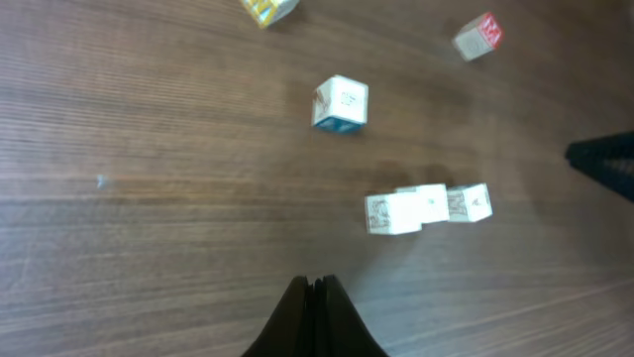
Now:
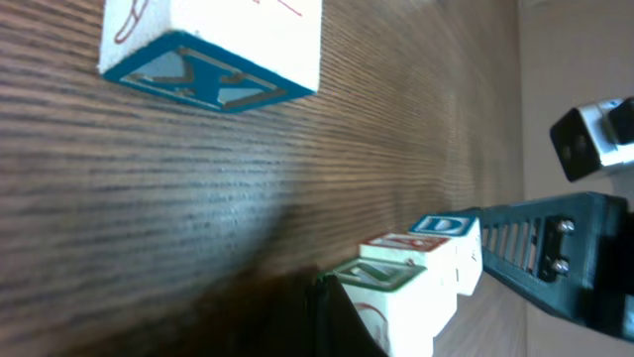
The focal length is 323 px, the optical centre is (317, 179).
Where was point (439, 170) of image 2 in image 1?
[474, 162]
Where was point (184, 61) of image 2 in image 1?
[330, 121]
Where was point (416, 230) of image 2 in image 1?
hidden
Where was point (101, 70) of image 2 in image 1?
[311, 125]
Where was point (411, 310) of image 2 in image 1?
[411, 203]
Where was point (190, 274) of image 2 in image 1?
[331, 179]
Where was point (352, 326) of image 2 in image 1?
on the gripper
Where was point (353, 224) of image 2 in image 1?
[398, 179]
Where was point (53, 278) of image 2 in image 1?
[303, 171]
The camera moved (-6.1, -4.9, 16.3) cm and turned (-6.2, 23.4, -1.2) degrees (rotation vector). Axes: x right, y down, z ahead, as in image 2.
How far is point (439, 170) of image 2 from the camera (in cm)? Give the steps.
Same point in image 1: (474, 162)
Lens distortion: small
With the camera's turn undone = (474, 162) rotated by (6.2, -23.4, 1.2) degrees = (333, 131)
Parallax in x = 333 - 439 = -106 px
Pixels from centre = 333 - 317 = 16 px
Depth = (focal length * move right - pixels from centre * move ahead) / parallax = (323 * (-6.1) - 16 * 16.3) / (-106) = (-1970.3 - 260.8) / (-106) = -2231.1 / (-106) = 21.0 cm
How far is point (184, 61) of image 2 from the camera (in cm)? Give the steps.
Same point in image 1: (330, 121)
Lens distortion: small
With the camera's turn undone = (330, 121) rotated by (6.2, -23.4, 1.2) degrees = (193, 77)
Parallax in y = 77 - 61 = 16 px
Pixels from centre = 77 - 179 = -102 px
Depth = (focal length * move down - pixels from centre * move ahead) / parallax = (323 * (-4.9) - (-102) * 16.3) / 16 = (-1582.7 - (-1662.6)) / 16 = 79.9 / 16 = 5.0 cm
